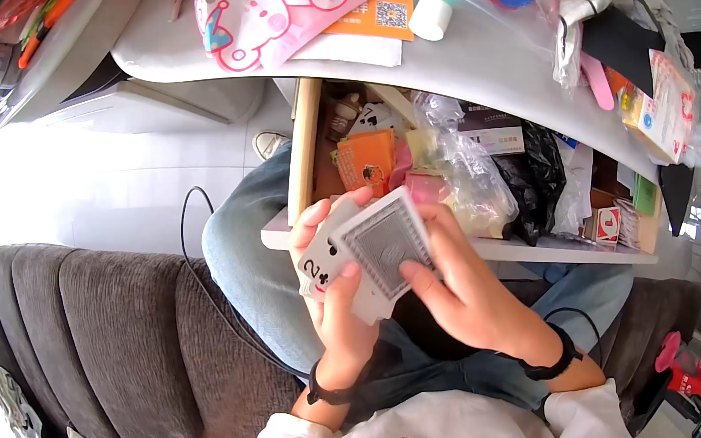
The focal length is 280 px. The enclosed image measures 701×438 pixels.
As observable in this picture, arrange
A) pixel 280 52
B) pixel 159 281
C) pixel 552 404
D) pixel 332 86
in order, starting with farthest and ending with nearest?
pixel 159 281 > pixel 332 86 > pixel 552 404 > pixel 280 52

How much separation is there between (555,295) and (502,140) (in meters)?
0.324

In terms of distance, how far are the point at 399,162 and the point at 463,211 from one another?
0.095 meters

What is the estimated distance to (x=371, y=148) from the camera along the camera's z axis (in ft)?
0.997

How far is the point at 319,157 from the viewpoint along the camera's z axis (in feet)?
1.078

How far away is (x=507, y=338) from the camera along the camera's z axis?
171 mm

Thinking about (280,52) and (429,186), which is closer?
(280,52)

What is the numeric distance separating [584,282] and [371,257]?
17.55 inches

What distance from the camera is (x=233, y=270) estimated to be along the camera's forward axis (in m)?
0.278

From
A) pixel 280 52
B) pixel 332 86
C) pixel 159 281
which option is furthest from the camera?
pixel 159 281

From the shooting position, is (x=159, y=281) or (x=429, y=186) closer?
(x=429, y=186)

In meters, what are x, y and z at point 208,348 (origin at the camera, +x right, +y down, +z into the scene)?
(-0.227, 0.199, 0.368)

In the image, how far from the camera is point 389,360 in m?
0.273

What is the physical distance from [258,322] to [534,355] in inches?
11.20

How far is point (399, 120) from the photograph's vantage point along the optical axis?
12.68 inches

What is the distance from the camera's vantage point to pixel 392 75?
0.603ft

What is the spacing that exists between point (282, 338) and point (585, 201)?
450 millimetres

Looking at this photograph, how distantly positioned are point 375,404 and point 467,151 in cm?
34.6

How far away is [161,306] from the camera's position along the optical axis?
356 mm

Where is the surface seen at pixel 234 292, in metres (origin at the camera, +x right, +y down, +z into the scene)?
(-0.128, 0.079, 0.285)

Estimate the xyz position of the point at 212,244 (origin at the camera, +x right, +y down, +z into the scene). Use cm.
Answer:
(-15.1, 2.6, 28.2)

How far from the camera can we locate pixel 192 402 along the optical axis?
37.5 cm
